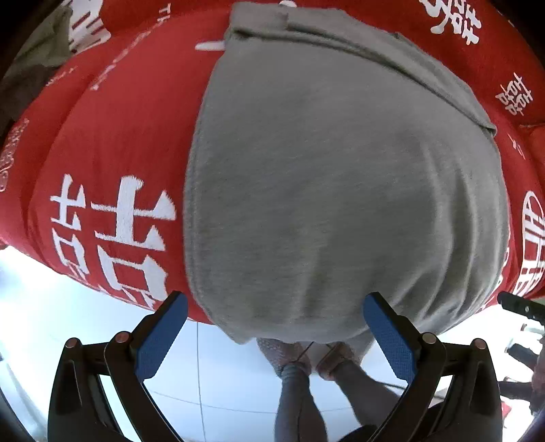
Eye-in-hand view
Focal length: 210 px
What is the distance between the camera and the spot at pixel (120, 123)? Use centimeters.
14.7 cm
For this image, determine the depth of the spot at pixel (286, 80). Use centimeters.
14.4 cm
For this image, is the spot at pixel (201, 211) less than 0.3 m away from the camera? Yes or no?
yes
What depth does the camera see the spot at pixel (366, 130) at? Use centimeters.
13.7 cm
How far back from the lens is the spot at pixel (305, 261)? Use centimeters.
14.2 cm
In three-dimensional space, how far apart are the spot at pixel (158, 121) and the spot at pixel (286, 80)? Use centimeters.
11.6 cm
